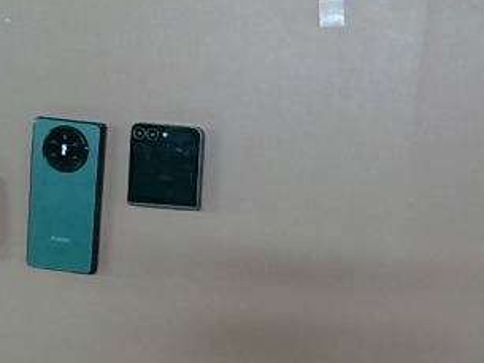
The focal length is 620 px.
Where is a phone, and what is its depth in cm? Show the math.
Position in the image: (67, 152)
Edges: (60, 270), (70, 121)
Apparent size = √((70 − 60)² + (270 − 121)²) = 149 px
Physical size ≈ 15.4 cm
Depth = focal length × physical size ÷ apparent size = 620 × 15.4 ÷ 149 = 64.1 cm
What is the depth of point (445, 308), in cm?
63.8
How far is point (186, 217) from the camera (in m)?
0.632
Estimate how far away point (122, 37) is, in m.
0.610
